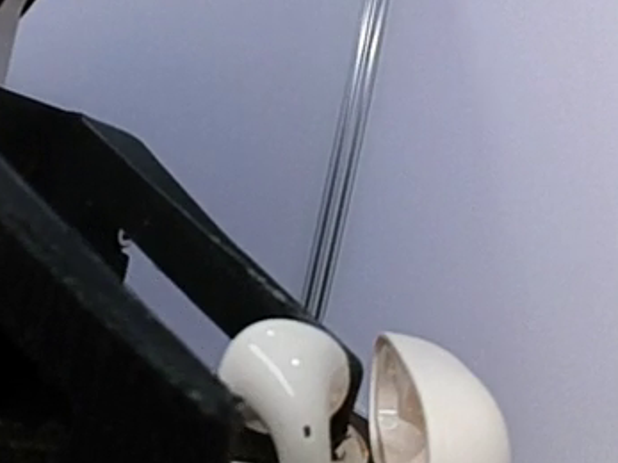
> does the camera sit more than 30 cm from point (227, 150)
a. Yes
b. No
a
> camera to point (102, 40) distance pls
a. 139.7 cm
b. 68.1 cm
b
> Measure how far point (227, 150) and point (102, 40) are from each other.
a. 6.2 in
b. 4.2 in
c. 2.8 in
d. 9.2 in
d
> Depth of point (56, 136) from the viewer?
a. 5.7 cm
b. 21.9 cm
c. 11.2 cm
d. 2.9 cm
c
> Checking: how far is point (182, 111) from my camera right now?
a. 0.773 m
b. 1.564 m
a
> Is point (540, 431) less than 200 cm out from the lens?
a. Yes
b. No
a
